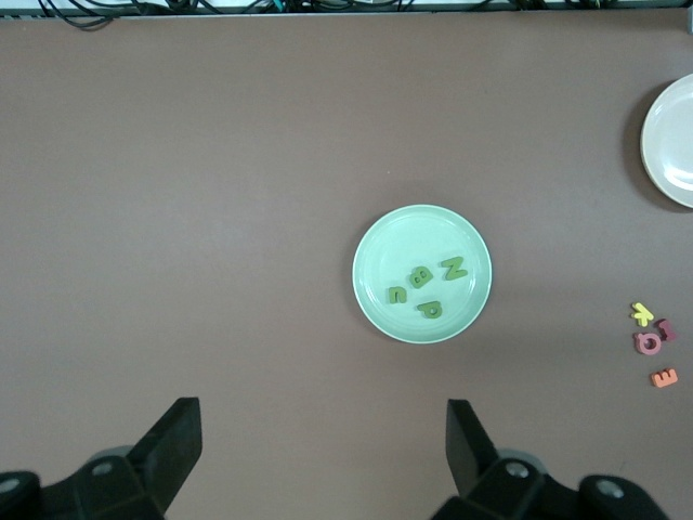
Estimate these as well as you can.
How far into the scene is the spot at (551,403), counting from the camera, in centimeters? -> Roughly 63.3 centimeters from the viewpoint.
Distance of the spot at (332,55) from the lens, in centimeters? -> About 62.0 centimeters.
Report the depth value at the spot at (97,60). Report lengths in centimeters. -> Estimated at 62.1 centimeters.
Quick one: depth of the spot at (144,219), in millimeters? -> About 626 millimeters from the camera.
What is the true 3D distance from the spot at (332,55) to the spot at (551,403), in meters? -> They're about 0.618 meters apart.
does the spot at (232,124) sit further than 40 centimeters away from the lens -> yes
